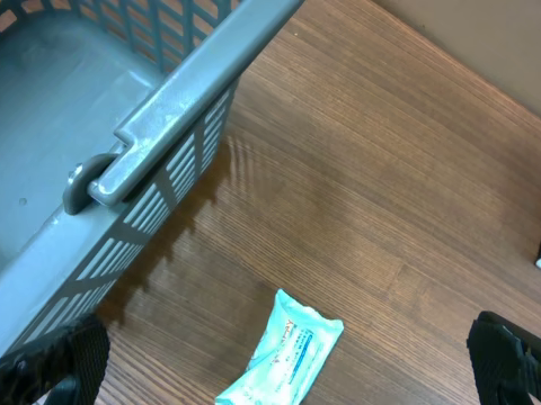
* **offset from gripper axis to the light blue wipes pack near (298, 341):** 8 mm right / 206 mm down
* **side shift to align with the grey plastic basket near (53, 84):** 234 mm left
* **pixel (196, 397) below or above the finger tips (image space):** below
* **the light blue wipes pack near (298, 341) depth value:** 357 mm
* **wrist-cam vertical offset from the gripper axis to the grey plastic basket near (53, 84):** 20 mm up
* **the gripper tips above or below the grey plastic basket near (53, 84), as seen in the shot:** below
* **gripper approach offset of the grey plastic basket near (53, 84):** 303 mm
